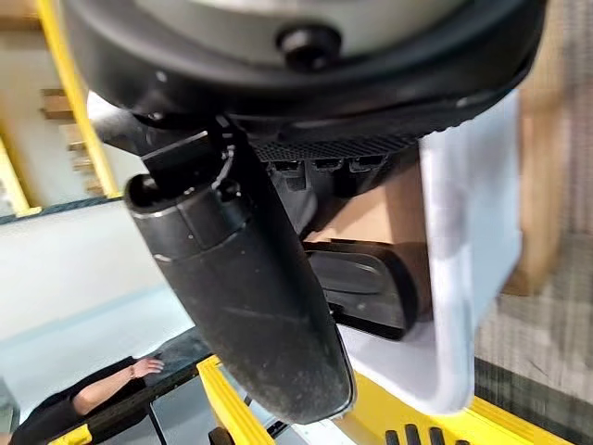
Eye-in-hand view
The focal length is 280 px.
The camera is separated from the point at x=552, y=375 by 60.6 centimetres.
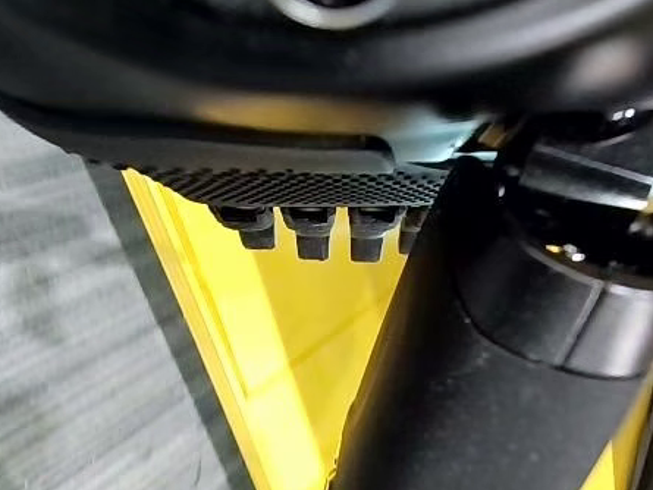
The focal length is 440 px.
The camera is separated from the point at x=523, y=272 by 6.2 centimetres.
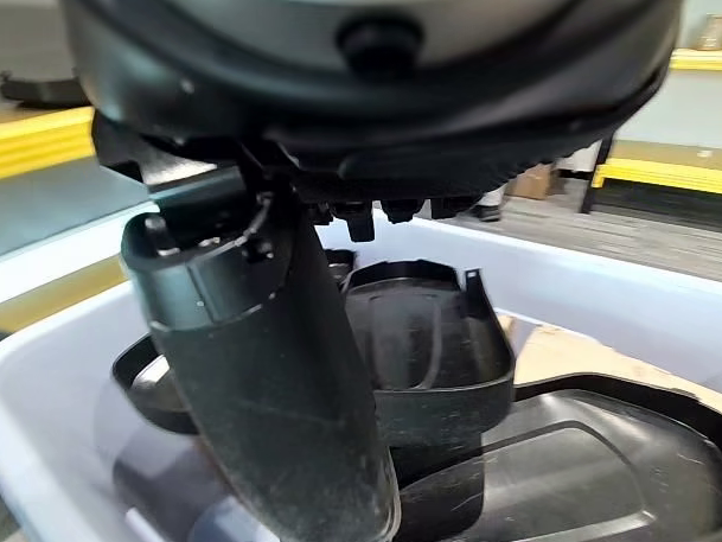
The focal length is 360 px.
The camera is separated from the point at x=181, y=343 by 6.8 centimetres.
